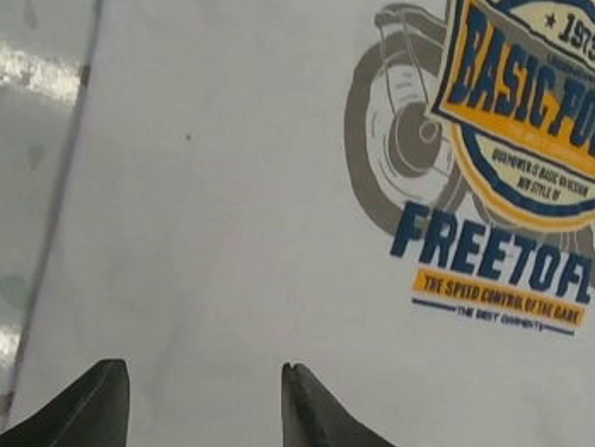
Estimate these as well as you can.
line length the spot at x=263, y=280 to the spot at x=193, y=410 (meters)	0.062
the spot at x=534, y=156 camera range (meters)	0.357
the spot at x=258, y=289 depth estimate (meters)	0.278
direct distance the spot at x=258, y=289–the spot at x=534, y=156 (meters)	0.171
